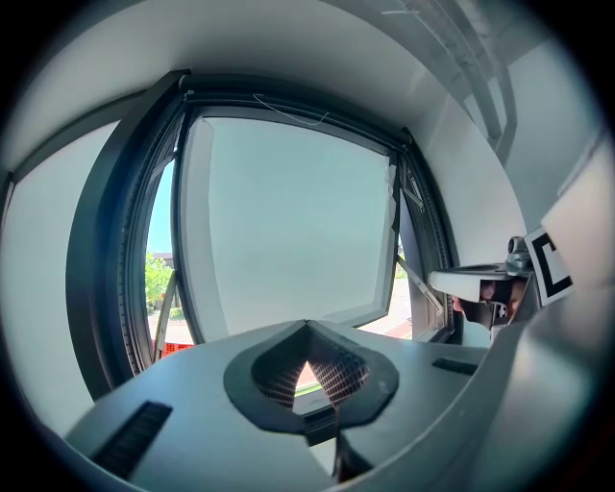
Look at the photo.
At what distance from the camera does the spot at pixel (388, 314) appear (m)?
Depth: 0.636 m.
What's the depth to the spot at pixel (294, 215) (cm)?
It's roughly 44.6 cm from the lens.
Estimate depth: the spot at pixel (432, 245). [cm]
Depth: 44.1 cm.
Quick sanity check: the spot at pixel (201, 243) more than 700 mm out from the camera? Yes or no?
No.
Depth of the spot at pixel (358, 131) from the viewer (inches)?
About 15.7 in.
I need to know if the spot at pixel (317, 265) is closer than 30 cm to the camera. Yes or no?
No.
